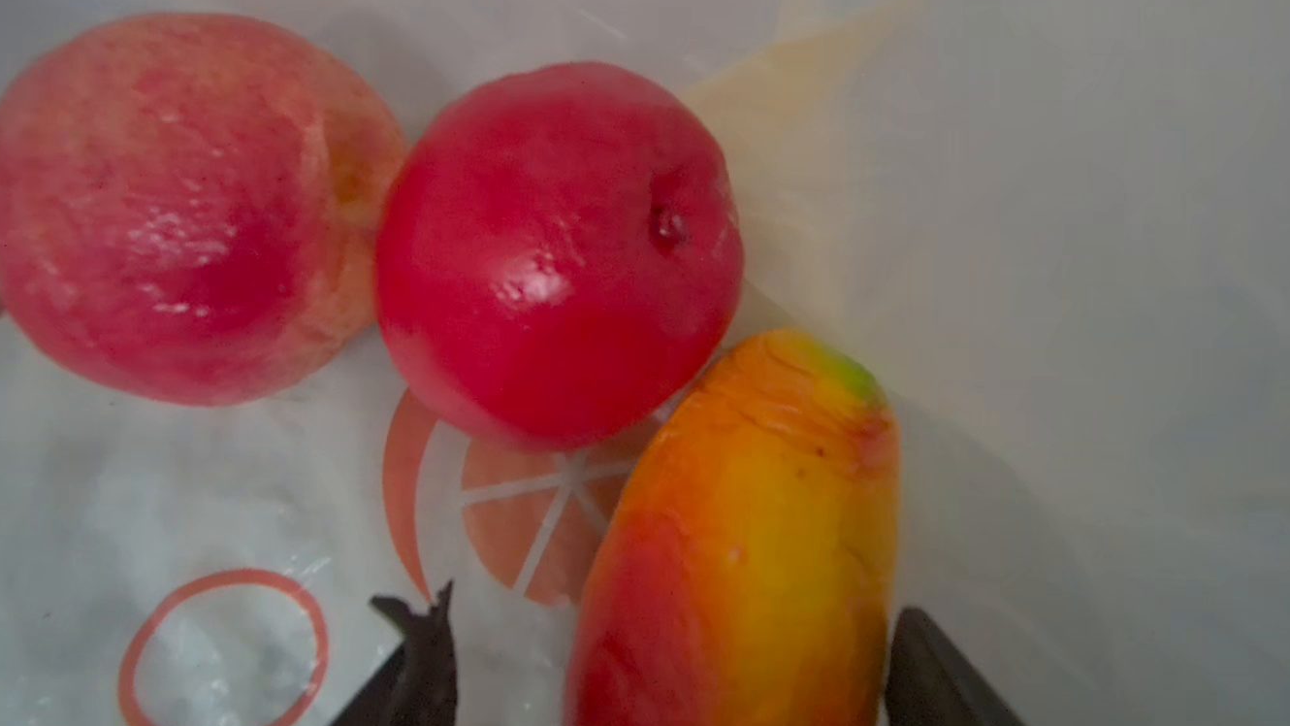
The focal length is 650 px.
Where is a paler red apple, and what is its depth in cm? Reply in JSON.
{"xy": [181, 209], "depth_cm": 9.3}
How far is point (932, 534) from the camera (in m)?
0.138
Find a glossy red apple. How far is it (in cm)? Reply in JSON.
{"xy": [555, 257], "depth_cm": 9.5}
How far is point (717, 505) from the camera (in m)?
0.092
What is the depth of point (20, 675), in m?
0.115
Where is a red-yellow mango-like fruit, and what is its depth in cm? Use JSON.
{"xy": [745, 582], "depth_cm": 8.6}
